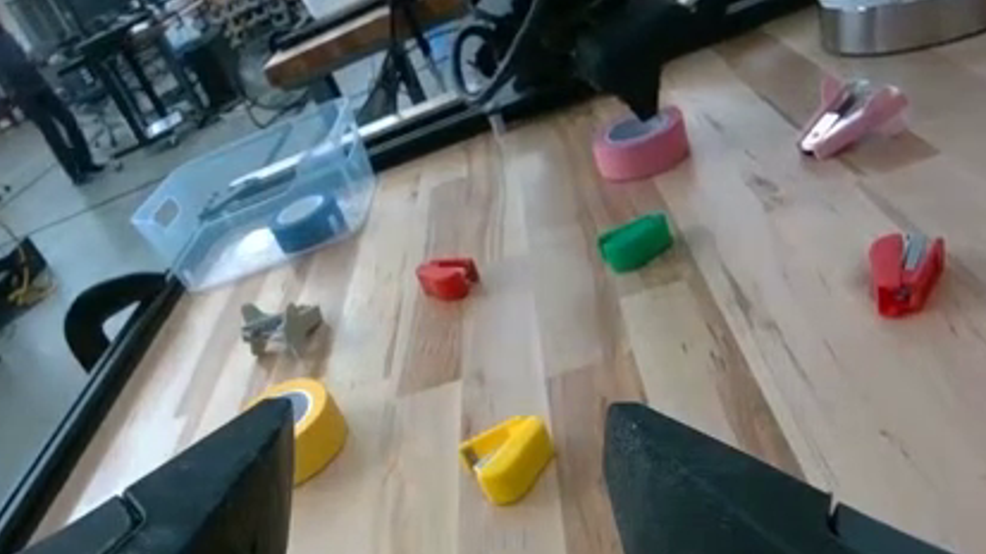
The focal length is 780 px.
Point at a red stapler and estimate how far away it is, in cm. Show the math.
Location: (903, 254)
Edges: (872, 274), (941, 274)
Size in pixels = 941 − 872 = 69 px
True size ≈ 2.7 cm
Distance from the camera = focal length × true size ÷ size in pixels = 780 × 2.7 ÷ 69 = 30.5 cm
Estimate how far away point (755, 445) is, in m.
0.29
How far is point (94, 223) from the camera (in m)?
4.72
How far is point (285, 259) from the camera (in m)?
0.67
